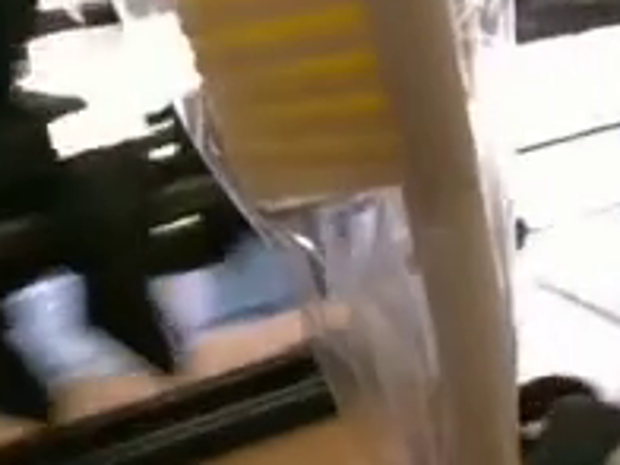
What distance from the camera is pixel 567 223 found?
3.595m

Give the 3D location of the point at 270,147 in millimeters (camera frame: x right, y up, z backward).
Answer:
(-3, 7, -90)

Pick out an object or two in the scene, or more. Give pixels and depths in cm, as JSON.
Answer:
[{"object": "wrapped toothbrush", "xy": [346, 185], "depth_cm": 8.8}]

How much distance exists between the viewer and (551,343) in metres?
2.699

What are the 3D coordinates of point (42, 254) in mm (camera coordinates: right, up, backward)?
(-79, -7, -309)

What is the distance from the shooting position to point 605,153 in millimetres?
4118

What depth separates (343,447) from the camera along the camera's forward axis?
2.005 feet

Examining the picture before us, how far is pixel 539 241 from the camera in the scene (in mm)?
3461

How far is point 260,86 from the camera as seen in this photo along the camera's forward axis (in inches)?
3.45

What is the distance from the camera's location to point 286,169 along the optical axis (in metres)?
0.090

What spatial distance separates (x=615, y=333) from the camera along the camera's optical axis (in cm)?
268.2
